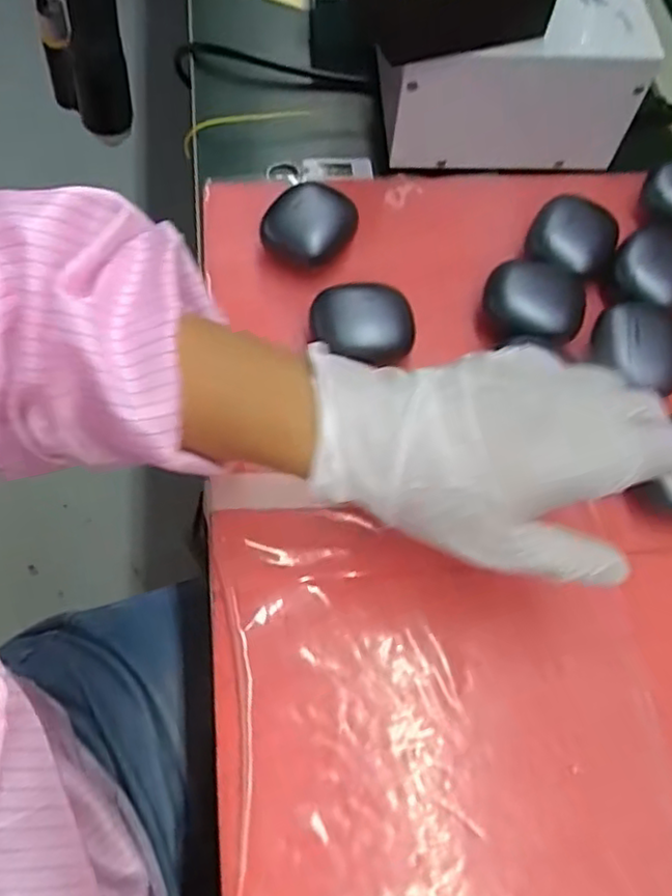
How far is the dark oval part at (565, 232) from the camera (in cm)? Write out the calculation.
Edge pixels: (533, 220), (615, 251)
Real size ~ 5.3 cm
Size in pixels = sqrt((615 - 533)**2 + (251 - 220)**2) = 88 px
Focal length ~ 690 px
Distance = focal length * real size / size in pixels = 690 * 5.3 / 88 = 41.6 cm
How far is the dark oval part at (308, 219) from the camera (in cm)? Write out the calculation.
Edge pixels: (259, 225), (357, 225)
Real size ~ 5.9 cm
Size in pixels = 357 - 259 = 98 px
Distance = focal length * real size / size in pixels = 690 * 5.9 / 98 = 41.5 cm
